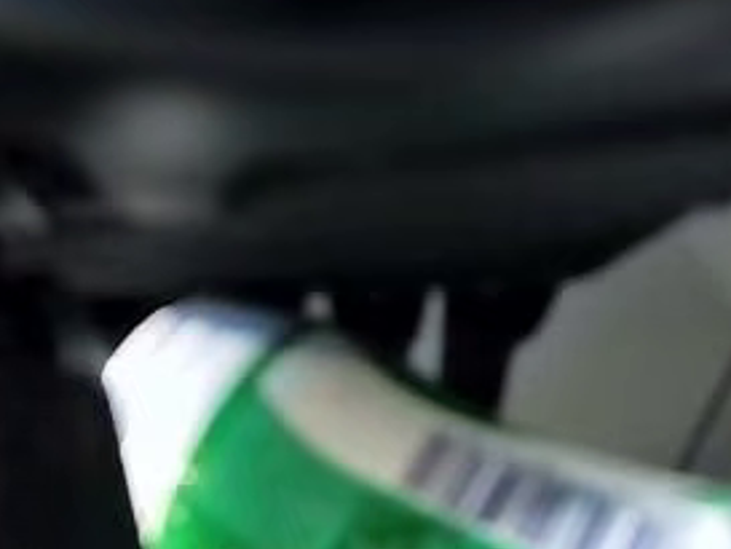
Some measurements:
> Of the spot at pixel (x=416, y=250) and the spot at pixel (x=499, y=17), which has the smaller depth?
spot at pixel (x=499, y=17)
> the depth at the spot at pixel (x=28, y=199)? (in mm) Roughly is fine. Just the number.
63
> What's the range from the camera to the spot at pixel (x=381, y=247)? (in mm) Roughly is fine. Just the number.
75
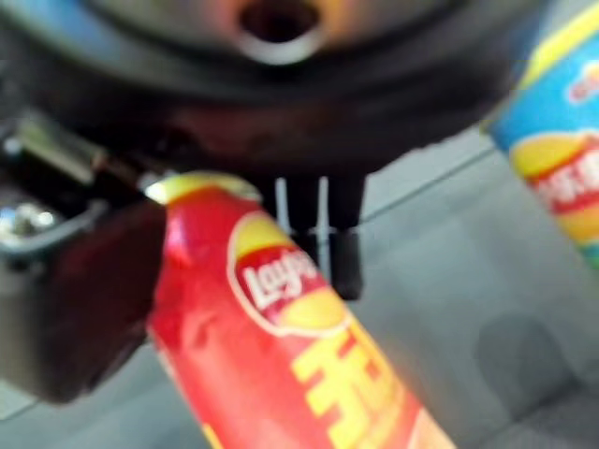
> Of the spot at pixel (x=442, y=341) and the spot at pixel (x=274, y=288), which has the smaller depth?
spot at pixel (x=274, y=288)
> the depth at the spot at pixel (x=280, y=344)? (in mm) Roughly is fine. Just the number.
72
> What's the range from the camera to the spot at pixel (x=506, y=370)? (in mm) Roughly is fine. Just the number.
231
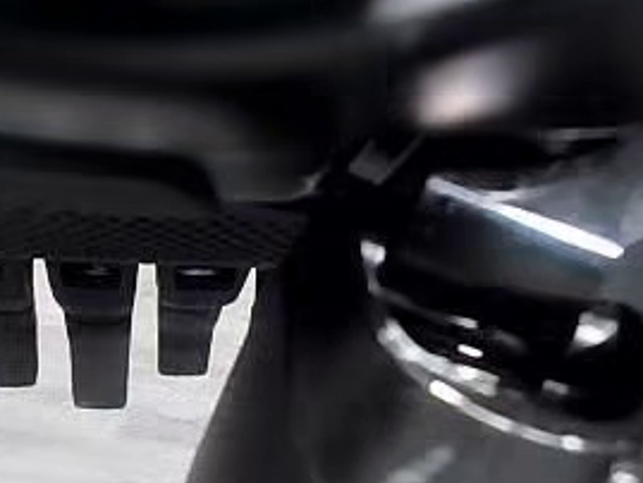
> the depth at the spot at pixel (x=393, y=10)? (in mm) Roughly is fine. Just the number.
53
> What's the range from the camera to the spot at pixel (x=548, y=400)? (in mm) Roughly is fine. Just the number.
68
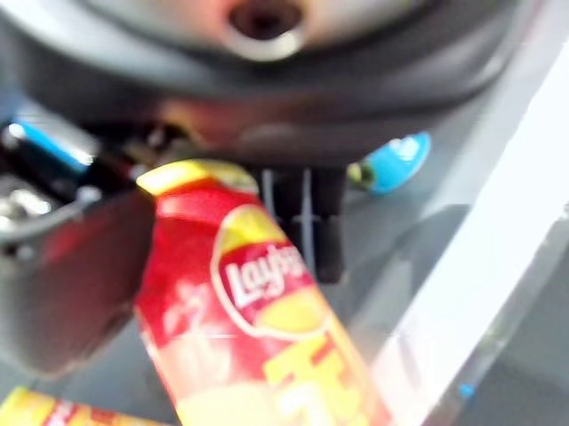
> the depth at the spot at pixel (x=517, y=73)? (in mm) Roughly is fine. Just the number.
175
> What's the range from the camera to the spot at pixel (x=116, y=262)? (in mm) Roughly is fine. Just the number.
62
